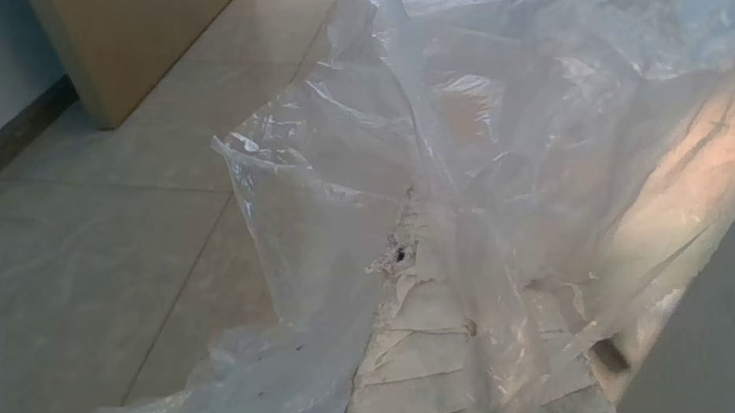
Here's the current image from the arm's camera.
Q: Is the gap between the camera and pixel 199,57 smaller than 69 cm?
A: no
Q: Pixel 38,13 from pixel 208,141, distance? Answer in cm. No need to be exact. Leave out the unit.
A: 43
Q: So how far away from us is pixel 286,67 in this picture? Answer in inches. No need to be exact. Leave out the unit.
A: 63
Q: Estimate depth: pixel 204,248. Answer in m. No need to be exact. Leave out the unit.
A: 1.05
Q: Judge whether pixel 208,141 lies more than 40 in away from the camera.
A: yes
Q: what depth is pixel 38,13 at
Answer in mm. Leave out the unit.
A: 1172
